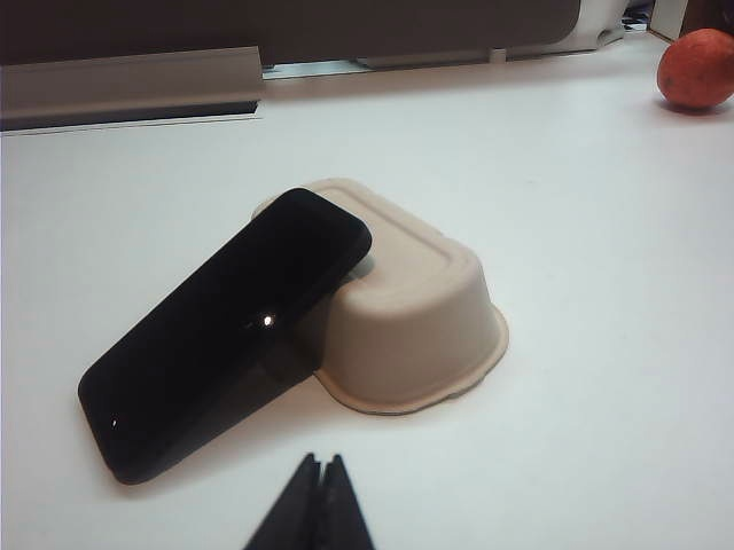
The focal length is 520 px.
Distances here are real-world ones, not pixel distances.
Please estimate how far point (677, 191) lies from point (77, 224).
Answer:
Roughly 19.7 inches in a straight line.
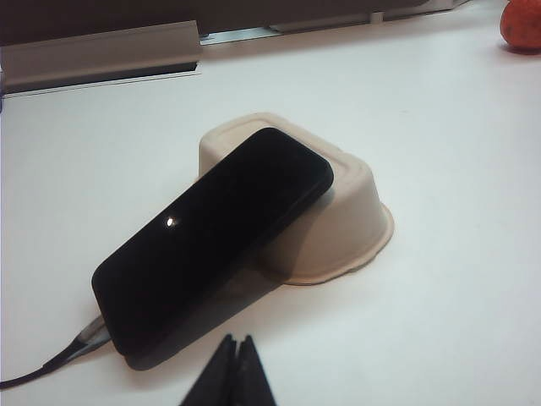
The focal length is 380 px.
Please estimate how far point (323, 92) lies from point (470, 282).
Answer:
Roughly 13.2 inches in a straight line.
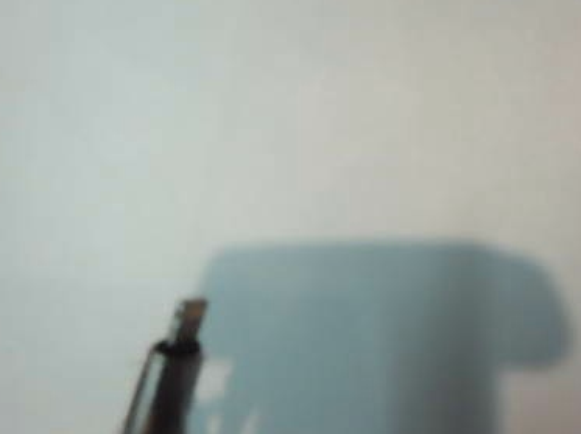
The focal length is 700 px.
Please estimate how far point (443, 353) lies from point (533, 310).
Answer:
Roughly 0.8 inches in a straight line.
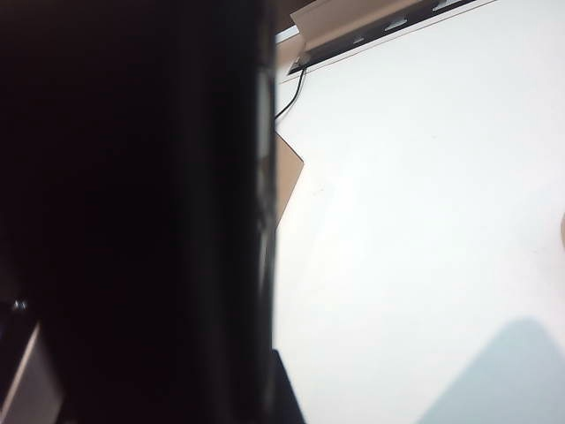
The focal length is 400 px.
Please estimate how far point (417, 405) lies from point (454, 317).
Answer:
Roughly 2.4 inches in a straight line.
